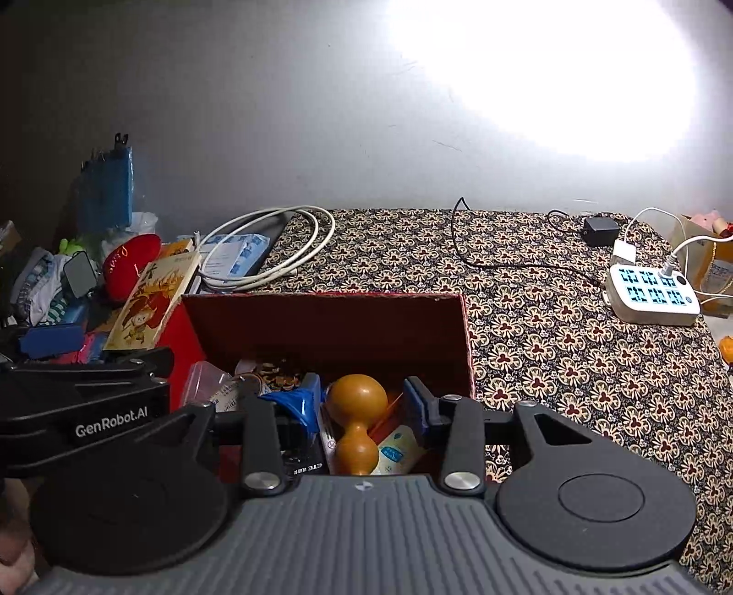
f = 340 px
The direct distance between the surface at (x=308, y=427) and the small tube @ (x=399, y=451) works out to 227 millimetres.
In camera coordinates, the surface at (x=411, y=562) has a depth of 38 millimetres.
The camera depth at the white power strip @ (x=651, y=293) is 363 millimetres.
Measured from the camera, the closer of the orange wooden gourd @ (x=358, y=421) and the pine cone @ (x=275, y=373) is the orange wooden gourd.
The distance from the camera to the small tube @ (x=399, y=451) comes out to 292 millimetres.
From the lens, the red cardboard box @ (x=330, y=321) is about 322 millimetres away.
